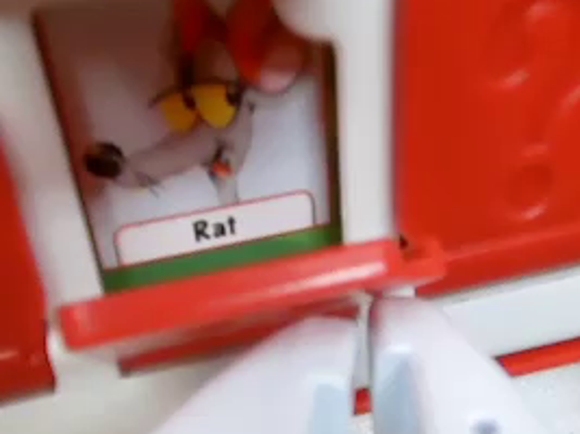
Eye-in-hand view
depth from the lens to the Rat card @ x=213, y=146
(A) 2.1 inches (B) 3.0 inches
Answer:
(B)
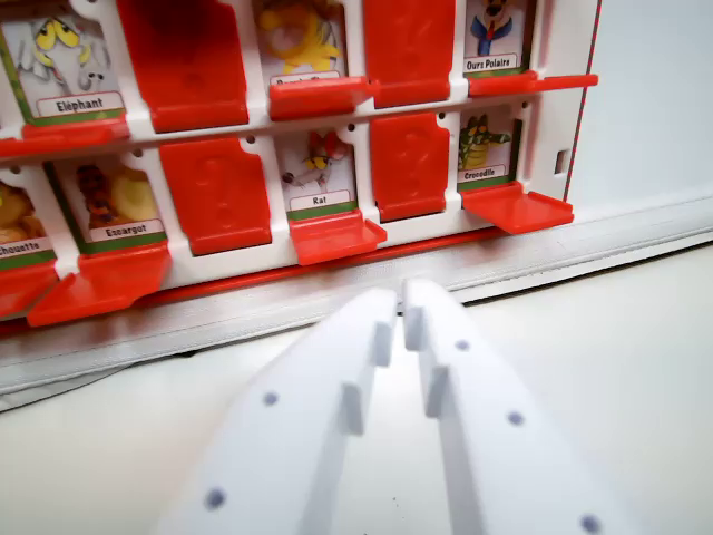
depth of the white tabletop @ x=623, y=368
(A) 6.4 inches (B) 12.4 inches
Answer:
(A)
